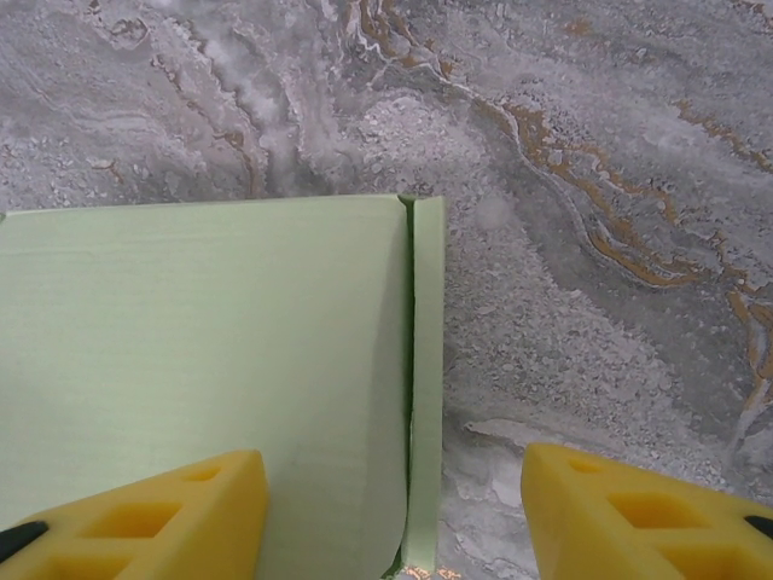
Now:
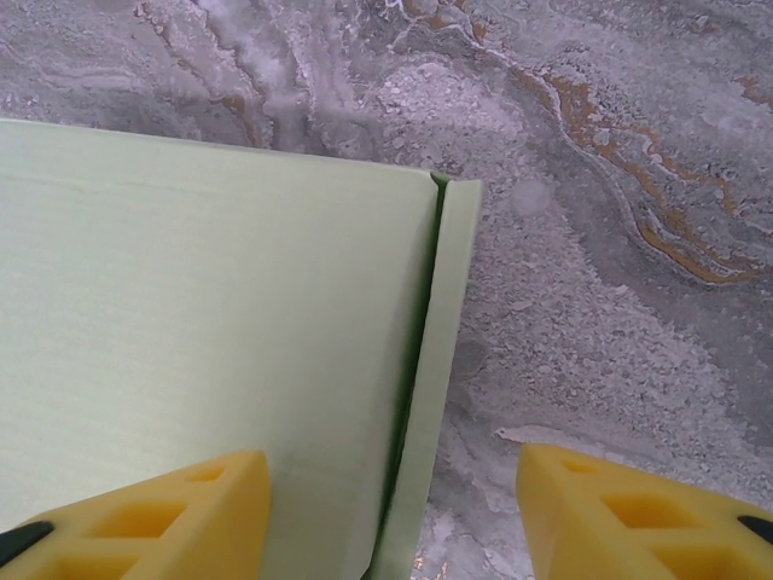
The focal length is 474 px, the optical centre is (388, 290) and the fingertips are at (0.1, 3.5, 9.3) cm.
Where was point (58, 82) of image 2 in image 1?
[85, 125]
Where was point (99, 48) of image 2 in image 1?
[120, 95]
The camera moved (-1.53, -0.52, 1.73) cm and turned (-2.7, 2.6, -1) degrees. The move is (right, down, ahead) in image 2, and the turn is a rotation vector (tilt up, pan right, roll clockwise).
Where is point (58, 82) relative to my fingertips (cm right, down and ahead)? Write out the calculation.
Same point in image 1: (85, 125)
Lens distortion: small
Without the rotation = (85, 125) rotated by (2.7, -2.6, 1) degrees = (51, 88)
Disparity in x = 51 − 58 = -7 px, too small to triangulate
Estimated depth ≈ 19.5 cm
Right of the camera ≈ -13.8 cm
Down from the camera ≈ -8.7 cm
Offset = (right, down, depth) − fingertips = (-13.8, -8.7, 19.5) − (0.1, 3.5, 9.3) = (-13.9, -12.2, 10.2) cm
Would the fingertips close on that exact spot? no
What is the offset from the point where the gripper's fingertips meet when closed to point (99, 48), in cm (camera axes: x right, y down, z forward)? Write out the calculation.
Same point in image 1: (120, 95)
Lens distortion: small
Without the rotation = (120, 95) rotated by (2.7, -2.6, 1) degrees = (88, 57)
Disparity in x = 88 − 99 = -11 px
Pixels from centre = 88 − 388 = -300 px
Depth = (focal length × move right − pixels from centre × move ahead) / disparity = (474 × (-1.53) − (-300) × 1.73) / (-11) = (-725.22 − (-519)) / (-11) = -206.22 / (-11) = 18.7 cm
Right of the camera ≈ -11.6 cm
Down from the camera ≈ -9.7 cm
Offset = (right, down, depth) − fingertips = (-11.6, -9.7, 18.7) − (0.1, 3.5, 9.3) = (-11.7, -13.2, 9.4) cm
Would the fingertips close on that exact spot? no
